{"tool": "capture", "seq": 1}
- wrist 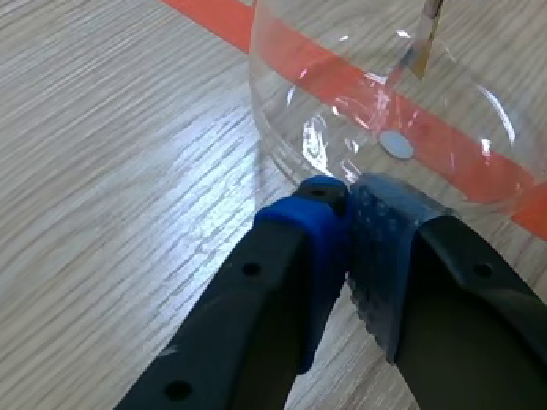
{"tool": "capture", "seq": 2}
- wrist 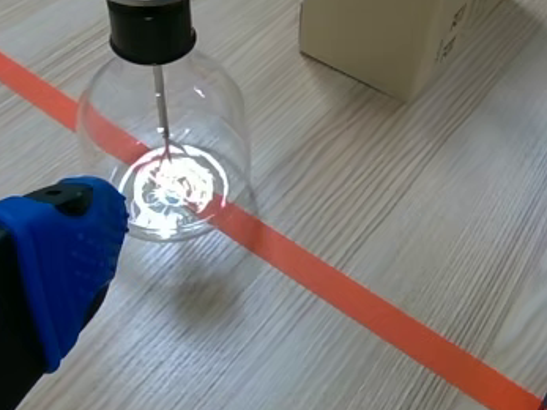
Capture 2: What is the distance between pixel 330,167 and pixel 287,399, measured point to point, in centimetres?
approx. 15.3 cm

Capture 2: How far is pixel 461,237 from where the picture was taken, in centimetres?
approx. 36.8 cm

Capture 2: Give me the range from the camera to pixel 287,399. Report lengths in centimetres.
approx. 30.9 cm

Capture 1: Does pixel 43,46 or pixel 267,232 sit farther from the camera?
pixel 43,46

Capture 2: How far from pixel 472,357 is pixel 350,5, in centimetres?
approx. 23.5 cm

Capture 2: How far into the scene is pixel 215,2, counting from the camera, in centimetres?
approx. 50.4 cm

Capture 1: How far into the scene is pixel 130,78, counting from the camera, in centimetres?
approx. 21.1 cm

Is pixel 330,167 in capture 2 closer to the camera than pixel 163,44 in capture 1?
no

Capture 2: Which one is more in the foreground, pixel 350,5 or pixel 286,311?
pixel 286,311

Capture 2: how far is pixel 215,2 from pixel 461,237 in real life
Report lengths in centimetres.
approx. 28.0 cm

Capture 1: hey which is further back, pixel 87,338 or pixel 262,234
pixel 87,338

